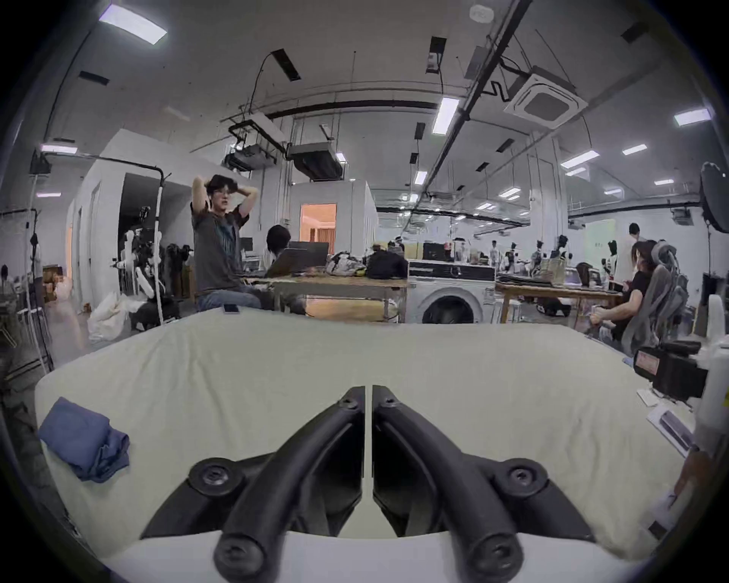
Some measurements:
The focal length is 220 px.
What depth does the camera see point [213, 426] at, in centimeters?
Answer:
About 27.0 cm
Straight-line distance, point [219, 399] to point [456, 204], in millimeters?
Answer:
About 9290 mm
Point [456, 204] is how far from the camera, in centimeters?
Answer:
About 780.6 cm
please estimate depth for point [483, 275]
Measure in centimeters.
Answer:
About 123.3 cm
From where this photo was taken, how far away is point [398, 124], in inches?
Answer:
About 213.3 in
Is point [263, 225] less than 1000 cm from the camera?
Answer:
Yes
